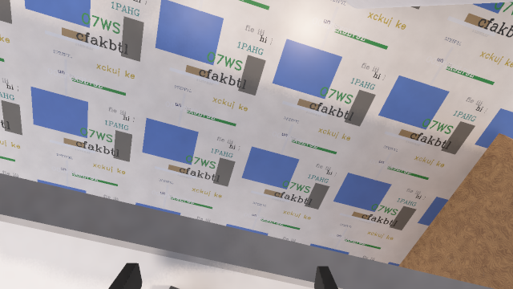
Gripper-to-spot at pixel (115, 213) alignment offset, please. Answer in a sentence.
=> Aligning the claw with the spot at pixel (115, 213) in the gripper frame takes 6.3 cm left and 1.0 cm up.
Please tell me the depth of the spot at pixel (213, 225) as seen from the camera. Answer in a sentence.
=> Along the camera's viewing axis, the spot at pixel (213, 225) is 15.8 cm out.
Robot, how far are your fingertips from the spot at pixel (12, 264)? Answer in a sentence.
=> The spot at pixel (12, 264) lies roughly 11.2 cm from the fingertips.
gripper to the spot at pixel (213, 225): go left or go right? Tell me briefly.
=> The spot at pixel (213, 225) lies to the gripper's left.
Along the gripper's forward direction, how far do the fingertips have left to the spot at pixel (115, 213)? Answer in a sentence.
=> Depth-wise, along the approach, the spot at pixel (115, 213) lies in front of the fingers by 3.0 cm.
